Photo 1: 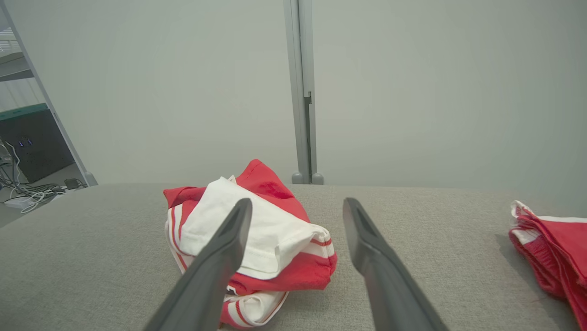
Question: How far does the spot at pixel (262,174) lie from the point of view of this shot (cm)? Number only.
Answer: 32.8

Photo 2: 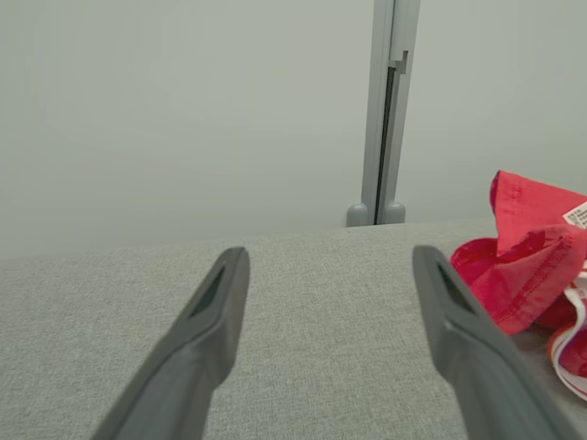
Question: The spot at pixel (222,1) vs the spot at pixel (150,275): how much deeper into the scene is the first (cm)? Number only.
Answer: 22.9

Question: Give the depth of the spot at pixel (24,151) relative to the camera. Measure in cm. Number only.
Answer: 65.6

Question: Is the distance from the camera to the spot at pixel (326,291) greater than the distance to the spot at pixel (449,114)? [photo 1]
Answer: Nope

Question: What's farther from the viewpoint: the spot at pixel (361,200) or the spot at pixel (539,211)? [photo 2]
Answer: spot at pixel (361,200)

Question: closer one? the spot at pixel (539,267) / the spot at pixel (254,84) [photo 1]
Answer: spot at pixel (539,267)

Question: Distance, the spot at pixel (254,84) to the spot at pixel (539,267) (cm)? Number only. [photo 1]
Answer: 70.4

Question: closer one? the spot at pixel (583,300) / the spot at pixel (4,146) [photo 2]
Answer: spot at pixel (583,300)

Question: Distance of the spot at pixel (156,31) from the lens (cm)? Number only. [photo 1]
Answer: 65.9

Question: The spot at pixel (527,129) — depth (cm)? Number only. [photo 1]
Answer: 57.6

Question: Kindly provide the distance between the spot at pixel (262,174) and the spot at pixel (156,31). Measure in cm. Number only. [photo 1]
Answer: 66.0

